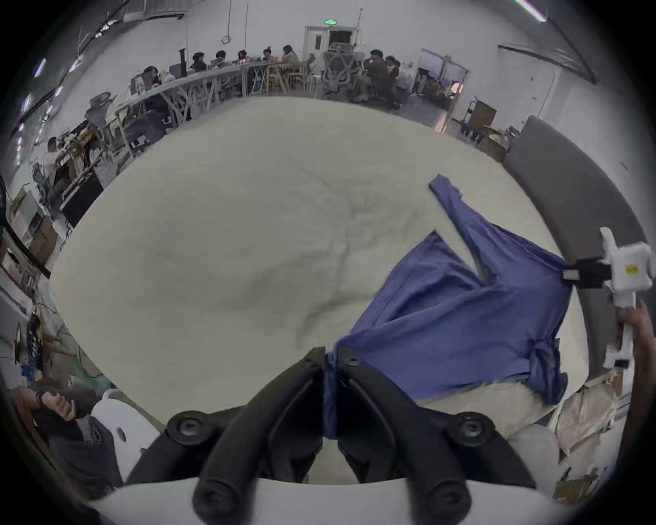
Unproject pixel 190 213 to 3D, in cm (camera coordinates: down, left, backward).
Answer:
(-9.8, 27.3, -31.6)

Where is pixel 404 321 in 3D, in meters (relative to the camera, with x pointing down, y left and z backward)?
(0.062, -0.081, -0.190)

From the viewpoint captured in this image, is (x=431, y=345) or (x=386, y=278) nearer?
(x=431, y=345)

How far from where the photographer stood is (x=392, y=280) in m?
0.284

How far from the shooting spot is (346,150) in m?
0.511

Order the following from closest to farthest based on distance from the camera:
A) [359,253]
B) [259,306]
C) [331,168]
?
[259,306] → [359,253] → [331,168]

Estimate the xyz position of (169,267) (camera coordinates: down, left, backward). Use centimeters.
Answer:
(0.7, 26.2, -25.2)

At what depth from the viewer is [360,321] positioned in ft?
0.814

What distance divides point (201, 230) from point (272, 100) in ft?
3.522

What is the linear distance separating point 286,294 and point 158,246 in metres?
0.266

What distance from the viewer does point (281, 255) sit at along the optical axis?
29.0 centimetres

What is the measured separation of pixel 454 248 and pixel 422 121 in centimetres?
455.0

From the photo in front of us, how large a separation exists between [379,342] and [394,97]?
4.922 m

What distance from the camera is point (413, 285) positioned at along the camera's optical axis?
27.9 centimetres

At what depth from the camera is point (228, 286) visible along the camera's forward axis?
0.825 ft

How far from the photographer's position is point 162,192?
1.137 feet

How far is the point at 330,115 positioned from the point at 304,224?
728mm

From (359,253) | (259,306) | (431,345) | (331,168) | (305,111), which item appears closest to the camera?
(431,345)

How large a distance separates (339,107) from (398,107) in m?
3.899

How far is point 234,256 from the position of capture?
0.914 ft

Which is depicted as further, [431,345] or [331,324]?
[331,324]

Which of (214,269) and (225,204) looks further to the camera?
(225,204)

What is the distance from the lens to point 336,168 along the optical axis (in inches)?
17.45
